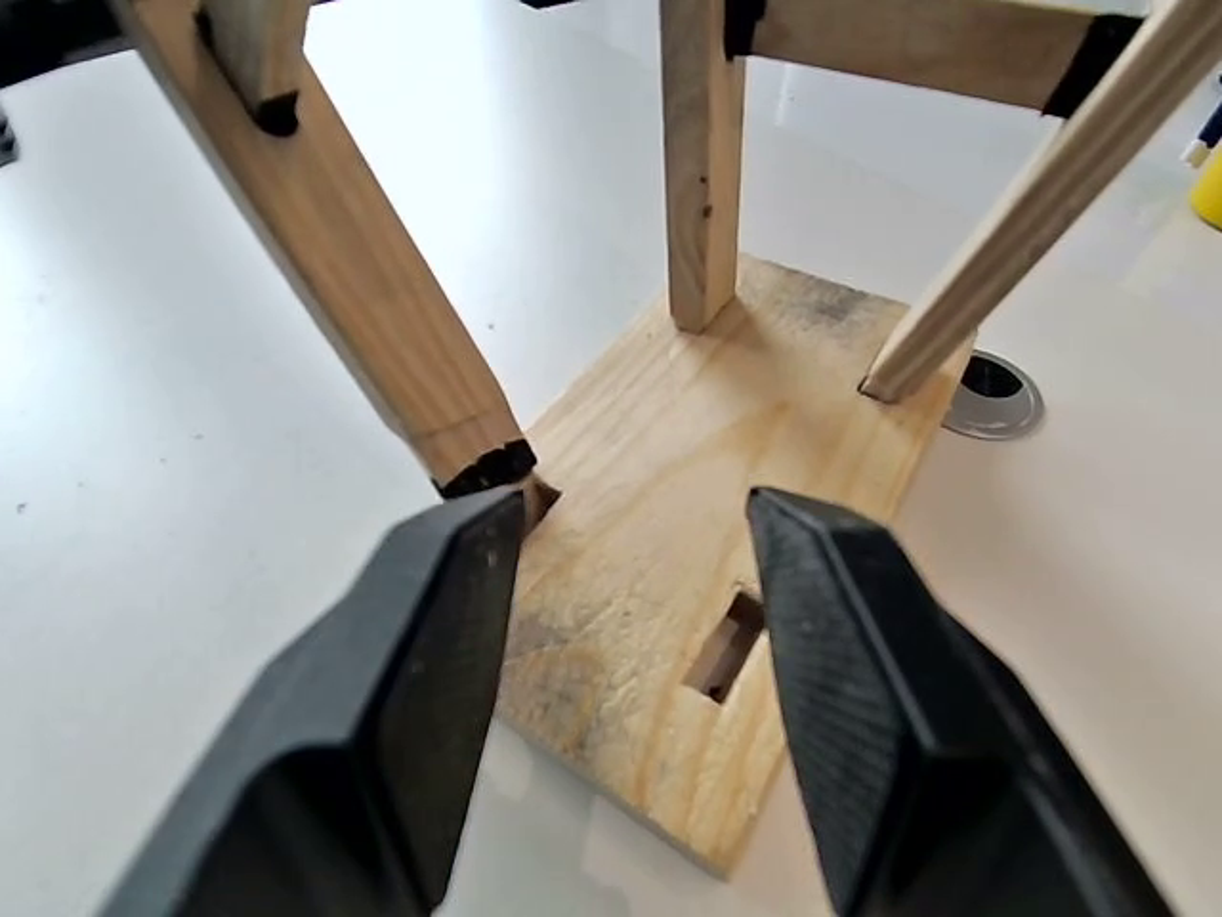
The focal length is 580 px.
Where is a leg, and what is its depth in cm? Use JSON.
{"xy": [701, 85], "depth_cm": 19.1}
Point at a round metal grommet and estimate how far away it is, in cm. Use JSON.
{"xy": [999, 405], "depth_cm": 26.3}
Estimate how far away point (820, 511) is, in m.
0.08
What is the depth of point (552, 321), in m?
0.30
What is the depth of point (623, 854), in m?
0.15
